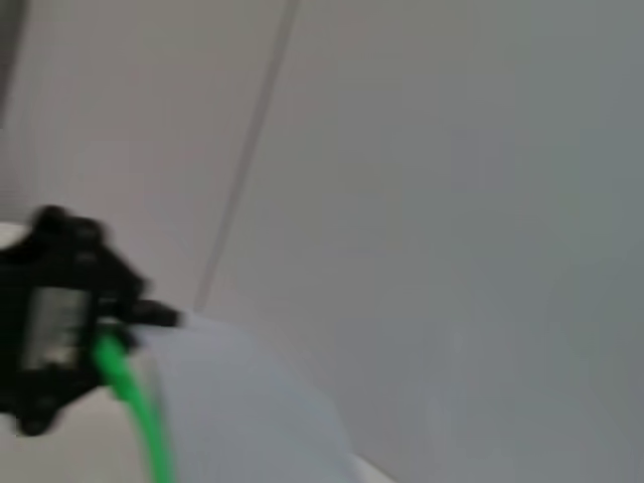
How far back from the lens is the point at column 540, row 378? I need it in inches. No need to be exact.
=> 16 inches
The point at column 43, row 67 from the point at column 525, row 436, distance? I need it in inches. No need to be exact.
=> 27 inches
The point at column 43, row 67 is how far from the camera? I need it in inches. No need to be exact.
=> 29 inches
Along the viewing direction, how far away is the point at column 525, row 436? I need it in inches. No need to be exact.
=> 16 inches
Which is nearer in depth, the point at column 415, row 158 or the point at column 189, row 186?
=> the point at column 415, row 158
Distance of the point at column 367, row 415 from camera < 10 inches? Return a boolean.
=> false
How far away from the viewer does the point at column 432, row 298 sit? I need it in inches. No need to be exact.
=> 18 inches
